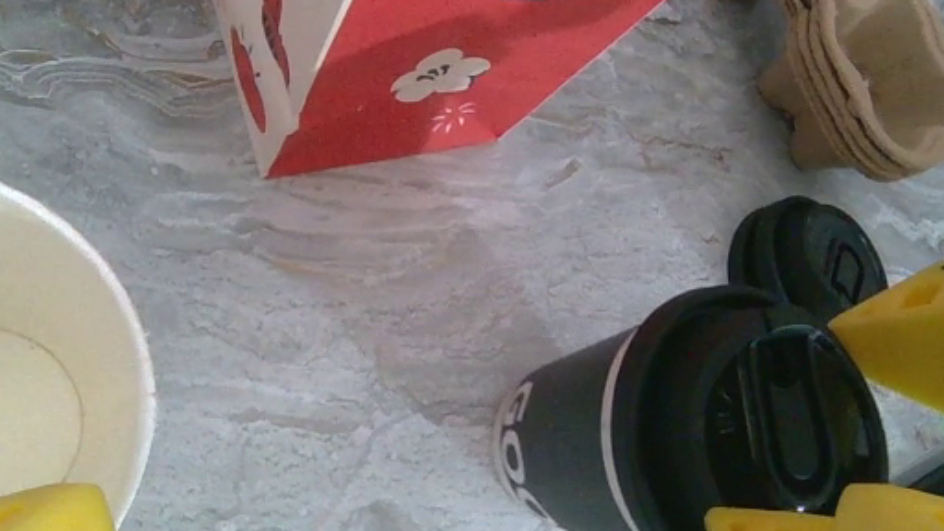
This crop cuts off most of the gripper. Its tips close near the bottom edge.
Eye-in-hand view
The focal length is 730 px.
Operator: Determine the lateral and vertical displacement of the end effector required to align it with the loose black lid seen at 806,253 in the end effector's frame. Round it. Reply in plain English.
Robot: The sideways and vertical offset from the gripper's axis to the loose black lid seen at 806,253 is 16 cm right and 8 cm down.
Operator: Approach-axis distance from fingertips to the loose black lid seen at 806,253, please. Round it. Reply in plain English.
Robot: Measured along the approach axis, the fingertips are short of the loose black lid seen at 806,253 by 24 cm.
